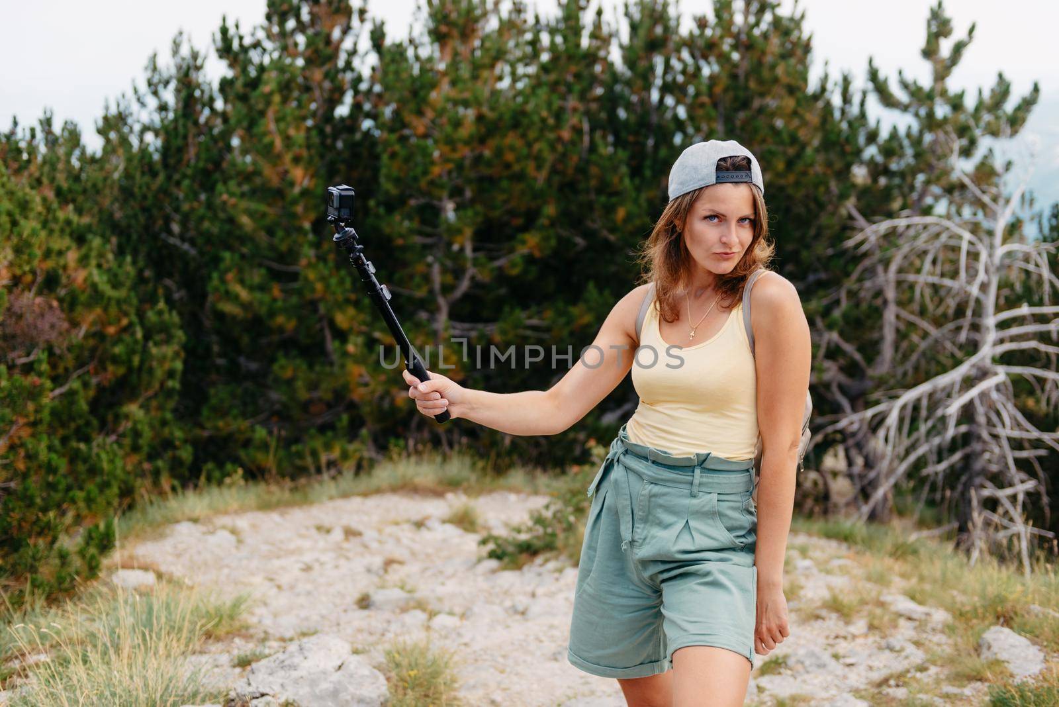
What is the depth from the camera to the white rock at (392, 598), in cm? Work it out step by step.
Opposite edges: (368, 600), (415, 600)
Actual size across the line of sight ≈ 27.8 cm
Size in the image = 415 - 368 = 47 px
Focal length ≈ 860 px
Distance from the camera = focal length × actual size / size in the image = 860 × 27.8 / 47 = 508.7 cm
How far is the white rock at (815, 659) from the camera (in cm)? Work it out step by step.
Opposite edges: (787, 662), (834, 658)
Actual size across the line of sight ≈ 22.4 cm
Size in the image = √((834 - 787)² + (662 - 658)²) = 47 px
Distance from the camera = focal length × actual size / size in the image = 860 × 22.4 / 47 = 409.9 cm
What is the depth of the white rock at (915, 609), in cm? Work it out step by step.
Opposite edges: (880, 597), (948, 622)
Actual size across the line of sight ≈ 39.8 cm
Size in the image = √((948 - 880)² + (622 - 597)²) = 72 px
Distance from the camera = focal length × actual size / size in the image = 860 × 39.8 / 72 = 475.4 cm
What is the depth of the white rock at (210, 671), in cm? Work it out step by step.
Opposite edges: (187, 669), (240, 669)
Actual size across the line of sight ≈ 22.8 cm
Size in the image = 240 - 187 = 53 px
Distance from the camera = focal length × actual size / size in the image = 860 × 22.8 / 53 = 370.0 cm
